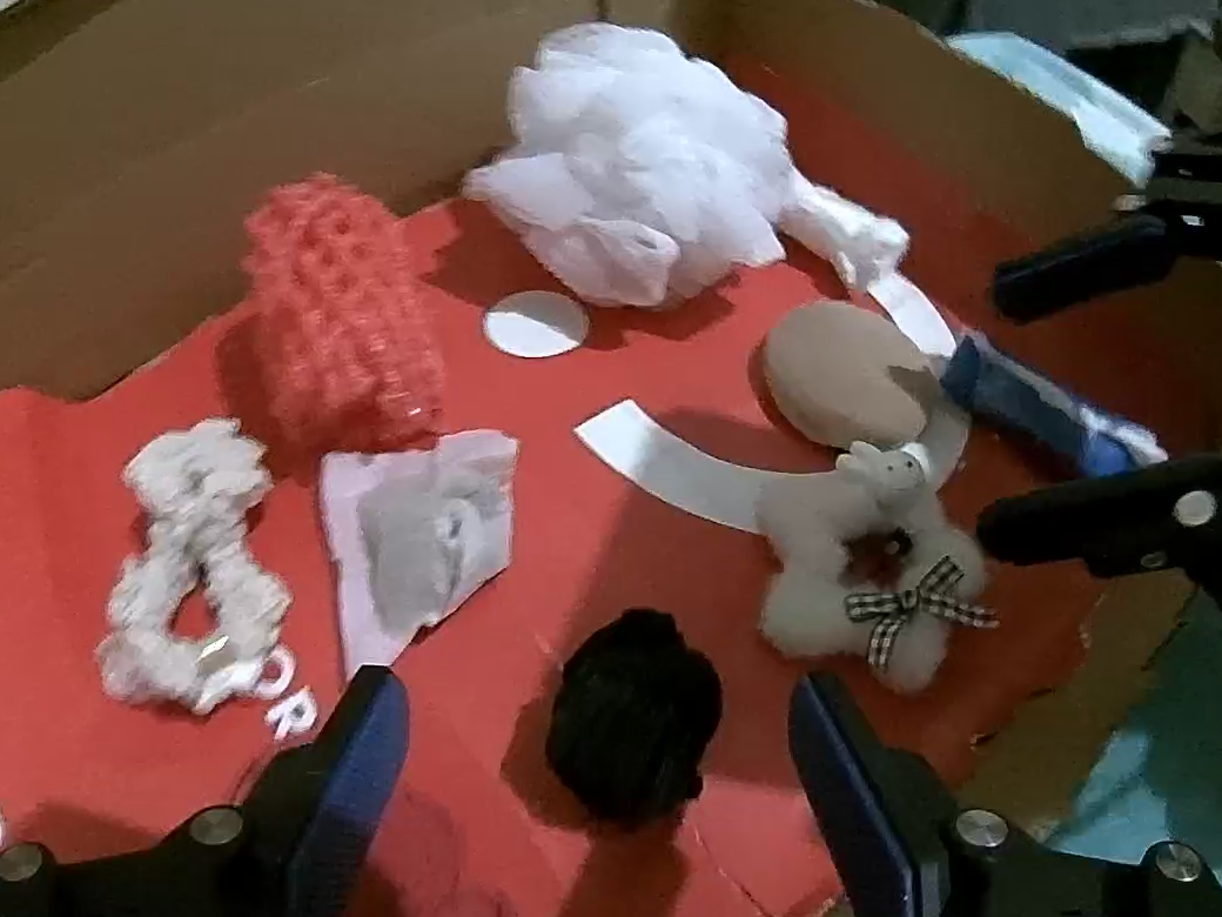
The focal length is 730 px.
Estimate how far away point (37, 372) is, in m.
0.190
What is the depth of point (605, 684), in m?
0.133
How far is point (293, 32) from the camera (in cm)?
17.1
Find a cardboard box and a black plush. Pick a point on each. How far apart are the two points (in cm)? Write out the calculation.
Cardboard box: pixel (35, 214), depth ≈ 15.6 cm
Black plush: pixel (636, 702), depth ≈ 13.0 cm
Offset across the image ≈ 21.2 cm
Depth offset = 15.6 - 13.0 = 2.6 cm
Distance = √(offset across the image² + depth offset²) = √(21.2² + 2.6²) = 21.4 cm
